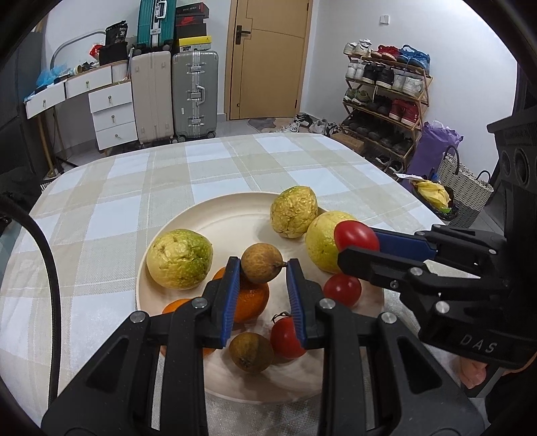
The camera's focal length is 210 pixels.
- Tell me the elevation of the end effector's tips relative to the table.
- 45 millimetres.
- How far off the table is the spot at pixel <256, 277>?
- 55 millimetres.
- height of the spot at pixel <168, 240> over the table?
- 51 millimetres.
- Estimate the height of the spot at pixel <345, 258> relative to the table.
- 65 millimetres.
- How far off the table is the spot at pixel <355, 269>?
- 63 millimetres.
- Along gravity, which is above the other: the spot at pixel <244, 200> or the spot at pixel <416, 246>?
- The spot at pixel <416, 246>.
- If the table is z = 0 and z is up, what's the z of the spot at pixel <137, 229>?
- 0 millimetres.
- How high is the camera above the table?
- 155 millimetres.
